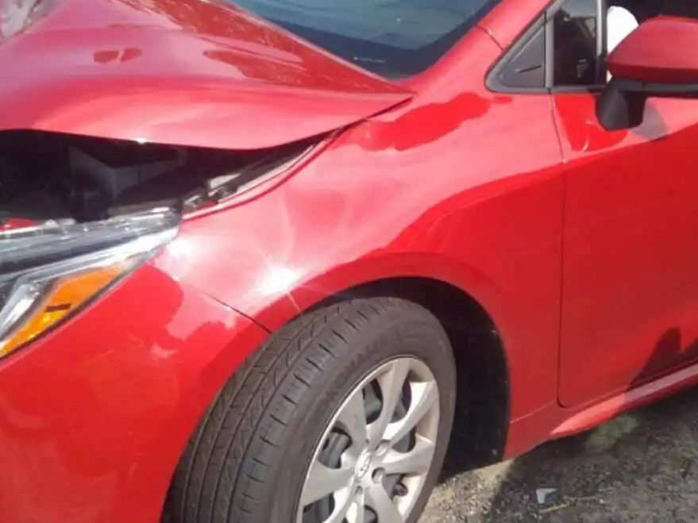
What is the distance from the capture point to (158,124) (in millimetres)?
1951

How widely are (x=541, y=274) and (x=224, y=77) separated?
0.83 metres

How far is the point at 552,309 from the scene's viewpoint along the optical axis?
2.45 metres

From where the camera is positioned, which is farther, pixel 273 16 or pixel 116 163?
pixel 273 16

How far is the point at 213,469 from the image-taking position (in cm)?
203

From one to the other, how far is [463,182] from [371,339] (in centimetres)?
38

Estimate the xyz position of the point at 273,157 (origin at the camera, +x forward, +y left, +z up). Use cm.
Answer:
(206, 14, 20)

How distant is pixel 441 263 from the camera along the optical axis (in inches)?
86.9

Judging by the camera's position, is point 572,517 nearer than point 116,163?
No

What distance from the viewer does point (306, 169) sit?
2.06 m

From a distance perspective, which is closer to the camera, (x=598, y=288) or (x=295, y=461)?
(x=295, y=461)

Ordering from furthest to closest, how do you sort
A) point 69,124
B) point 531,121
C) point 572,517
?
1. point 572,517
2. point 531,121
3. point 69,124

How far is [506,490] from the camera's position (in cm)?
285

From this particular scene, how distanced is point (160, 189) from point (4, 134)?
1.49ft

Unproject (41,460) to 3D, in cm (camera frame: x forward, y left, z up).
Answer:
(188, 52, -34)

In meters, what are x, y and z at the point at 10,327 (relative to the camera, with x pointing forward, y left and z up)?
(1.84, 0.56, -0.11)

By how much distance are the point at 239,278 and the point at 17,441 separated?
461 mm

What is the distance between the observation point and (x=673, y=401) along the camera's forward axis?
330cm

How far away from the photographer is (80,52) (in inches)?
83.9

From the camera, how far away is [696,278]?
2.74 meters

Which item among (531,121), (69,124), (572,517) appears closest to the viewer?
(69,124)

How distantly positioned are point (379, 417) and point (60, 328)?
28.5 inches

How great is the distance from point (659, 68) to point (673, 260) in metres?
0.57
